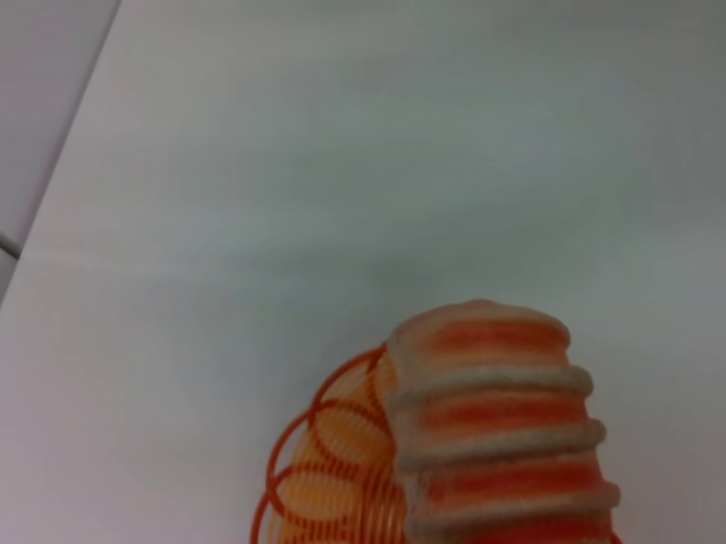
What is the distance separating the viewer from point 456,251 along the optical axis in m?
0.355

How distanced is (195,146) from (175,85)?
56mm

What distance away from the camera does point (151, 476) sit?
13.30 inches

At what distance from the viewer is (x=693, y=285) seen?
0.320m

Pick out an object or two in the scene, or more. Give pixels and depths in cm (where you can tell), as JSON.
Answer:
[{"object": "basket", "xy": [323, 477], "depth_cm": 31.1}, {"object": "long bread", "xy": [494, 435]}]

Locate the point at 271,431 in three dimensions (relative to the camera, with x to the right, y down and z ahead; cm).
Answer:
(-4.0, 7.5, 33.4)

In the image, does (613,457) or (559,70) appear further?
(559,70)

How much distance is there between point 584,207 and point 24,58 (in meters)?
0.340

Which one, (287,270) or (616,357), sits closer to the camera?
(616,357)

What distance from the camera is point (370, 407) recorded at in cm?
32.0

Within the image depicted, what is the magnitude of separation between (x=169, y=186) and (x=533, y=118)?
215 mm

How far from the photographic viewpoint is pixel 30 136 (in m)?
0.432

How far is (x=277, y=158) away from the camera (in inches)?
16.11

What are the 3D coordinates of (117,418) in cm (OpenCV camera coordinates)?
(-12.2, 7.3, 35.6)

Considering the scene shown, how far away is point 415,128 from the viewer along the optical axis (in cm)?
39.6

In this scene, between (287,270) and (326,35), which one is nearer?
(287,270)

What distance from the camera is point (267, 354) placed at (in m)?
0.353

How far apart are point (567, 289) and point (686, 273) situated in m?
0.053
